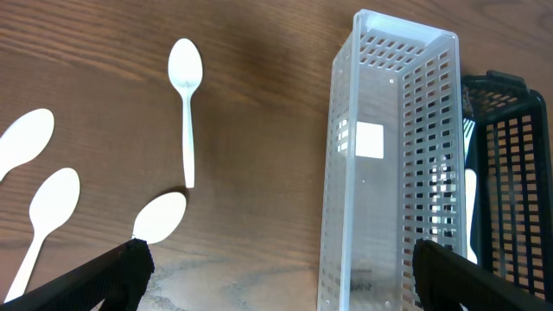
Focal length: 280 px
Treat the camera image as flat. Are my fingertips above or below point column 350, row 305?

above

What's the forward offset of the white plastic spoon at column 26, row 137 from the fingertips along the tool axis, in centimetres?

19cm

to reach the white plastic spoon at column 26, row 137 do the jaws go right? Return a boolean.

false

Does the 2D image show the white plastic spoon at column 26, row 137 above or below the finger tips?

above

